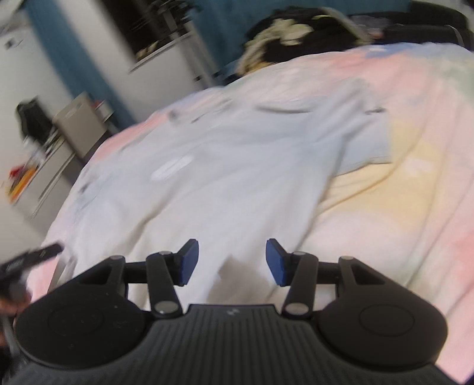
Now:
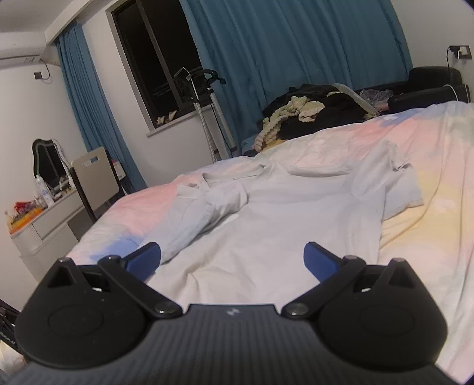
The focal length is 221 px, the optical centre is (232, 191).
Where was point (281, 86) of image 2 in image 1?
[264, 9]
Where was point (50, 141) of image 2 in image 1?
[33, 100]
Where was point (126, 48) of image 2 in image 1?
out of view
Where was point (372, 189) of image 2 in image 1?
[332, 135]
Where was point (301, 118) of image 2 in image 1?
[284, 41]
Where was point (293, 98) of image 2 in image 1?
[277, 20]
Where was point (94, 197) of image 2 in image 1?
[81, 144]
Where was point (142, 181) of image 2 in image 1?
[129, 116]
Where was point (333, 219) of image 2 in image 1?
[280, 168]
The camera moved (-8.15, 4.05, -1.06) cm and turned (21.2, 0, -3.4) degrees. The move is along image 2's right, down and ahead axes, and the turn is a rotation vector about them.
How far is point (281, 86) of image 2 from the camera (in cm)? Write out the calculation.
In image 1: (264, 9)
Lens distortion: too large to triangulate
Estimated depth ≈ 148.8 cm
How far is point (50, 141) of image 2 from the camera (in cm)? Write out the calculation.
In image 1: (33, 100)
Lens distortion: too large to triangulate
Estimated depth ≈ 138.4 cm
